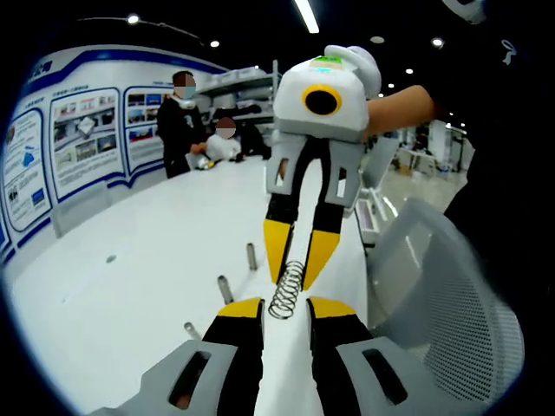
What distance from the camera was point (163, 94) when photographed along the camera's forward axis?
172.3 centimetres

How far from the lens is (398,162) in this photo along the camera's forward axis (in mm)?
4194

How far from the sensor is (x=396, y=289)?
0.796 ft

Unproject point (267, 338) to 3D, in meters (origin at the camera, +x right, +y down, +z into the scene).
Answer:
(-0.020, 0.173, 0.209)

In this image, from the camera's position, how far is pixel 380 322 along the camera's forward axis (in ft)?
0.741

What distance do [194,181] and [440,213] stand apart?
1100 mm

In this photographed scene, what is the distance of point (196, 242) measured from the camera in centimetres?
42.4

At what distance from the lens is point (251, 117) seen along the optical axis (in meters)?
2.124

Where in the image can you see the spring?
(286, 291)

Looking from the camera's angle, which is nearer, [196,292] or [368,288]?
[196,292]

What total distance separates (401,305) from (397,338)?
0.055 meters

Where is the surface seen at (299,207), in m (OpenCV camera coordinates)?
(0.058, -0.016, 0.605)

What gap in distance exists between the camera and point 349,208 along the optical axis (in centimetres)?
13.6

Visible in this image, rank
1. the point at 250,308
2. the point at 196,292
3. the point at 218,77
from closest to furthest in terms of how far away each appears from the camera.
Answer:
the point at 250,308, the point at 196,292, the point at 218,77

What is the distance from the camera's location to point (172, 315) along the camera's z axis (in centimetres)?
22.5

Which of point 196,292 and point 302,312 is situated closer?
point 302,312

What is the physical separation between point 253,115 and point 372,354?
8.051ft

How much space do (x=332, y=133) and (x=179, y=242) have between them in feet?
1.450
